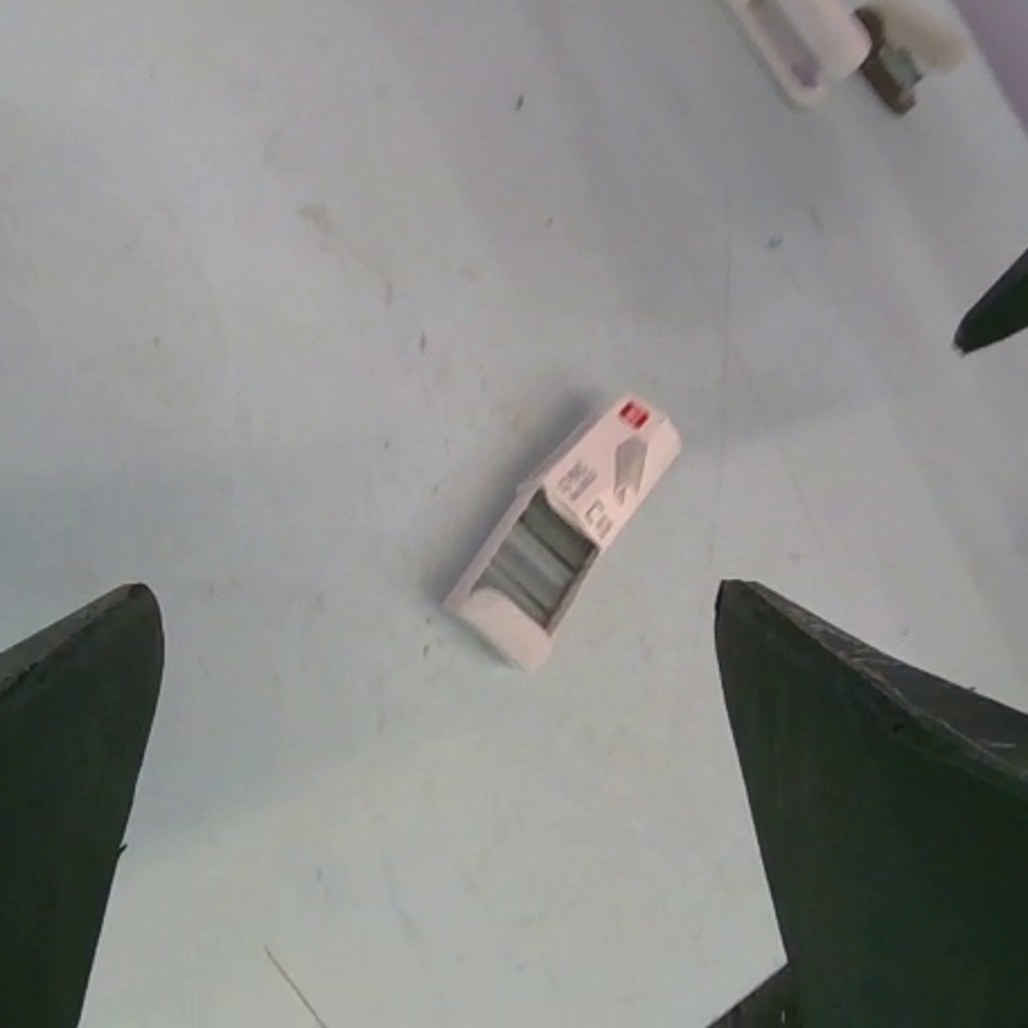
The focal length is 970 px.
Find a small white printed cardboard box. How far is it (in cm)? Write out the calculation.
Position in the image: (578, 499)
Edge pixels: (519, 492), (606, 550)
Span in pixels = sqrt((606 - 519)^2 + (550 - 492)^2) = 105 px
Actual span ≈ 3.2 cm
Depth = focal length * actual span / span in pixels = 970 * 3.2 / 105 = 29.6 cm
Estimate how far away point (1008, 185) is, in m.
0.62
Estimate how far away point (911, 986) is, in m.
0.09
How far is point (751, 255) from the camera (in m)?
0.43
